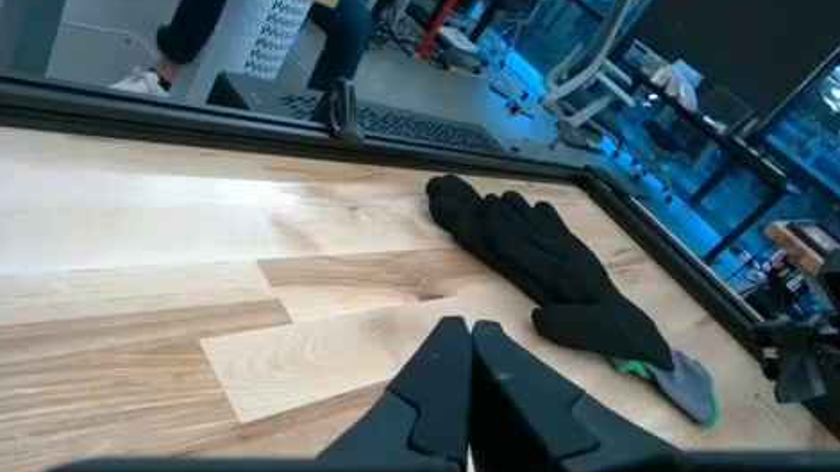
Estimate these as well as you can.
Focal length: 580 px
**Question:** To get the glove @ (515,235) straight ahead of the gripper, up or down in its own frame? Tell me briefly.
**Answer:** Move down.

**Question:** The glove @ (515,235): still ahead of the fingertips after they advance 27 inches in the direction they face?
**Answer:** no

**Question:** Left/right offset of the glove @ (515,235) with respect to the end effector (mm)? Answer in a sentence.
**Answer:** I need to move sideways to line up with the glove @ (515,235), and the move is 67 millimetres right.

